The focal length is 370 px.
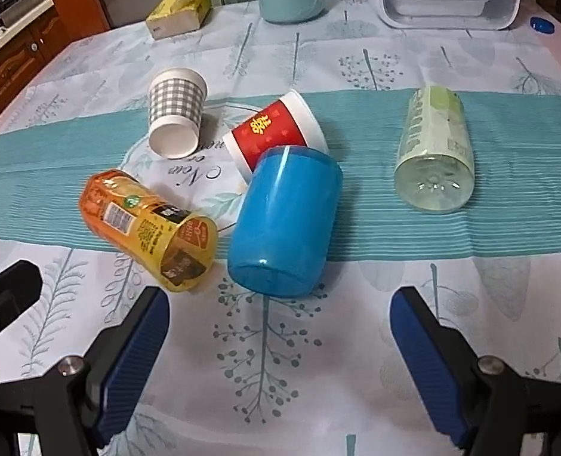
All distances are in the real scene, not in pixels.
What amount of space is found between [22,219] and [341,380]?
0.40m

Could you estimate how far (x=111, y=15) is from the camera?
2.354 ft

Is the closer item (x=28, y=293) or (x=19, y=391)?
(x=19, y=391)

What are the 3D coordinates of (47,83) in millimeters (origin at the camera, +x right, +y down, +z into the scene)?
(-485, -288, 601)

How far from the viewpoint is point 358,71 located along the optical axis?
42.9 centimetres

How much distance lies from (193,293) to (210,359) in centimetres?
5.8

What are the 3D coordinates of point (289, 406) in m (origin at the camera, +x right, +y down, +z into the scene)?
(0.006, 0.119, 0.222)

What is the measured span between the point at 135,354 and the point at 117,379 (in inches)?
0.48

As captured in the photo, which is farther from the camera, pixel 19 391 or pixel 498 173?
pixel 498 173

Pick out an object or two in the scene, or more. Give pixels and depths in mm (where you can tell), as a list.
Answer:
- blue plastic cup (284, 221): 244 mm
- red paper cup (274, 129): 294 mm
- blue bottle cap (541, 24): 447 mm
- orange-yellow bottle (150, 221): 254 mm
- clear green bottle (436, 155)
- grey checked paper cup (176, 111): 345 mm

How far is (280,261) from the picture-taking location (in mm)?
233

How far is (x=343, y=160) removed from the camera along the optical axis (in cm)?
34.2

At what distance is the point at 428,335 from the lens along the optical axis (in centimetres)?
9.1

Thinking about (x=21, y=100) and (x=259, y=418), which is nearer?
(x=259, y=418)

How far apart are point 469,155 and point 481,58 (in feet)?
0.91

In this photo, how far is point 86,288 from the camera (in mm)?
301

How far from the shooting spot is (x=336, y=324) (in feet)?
0.82

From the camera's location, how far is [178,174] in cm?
36.4
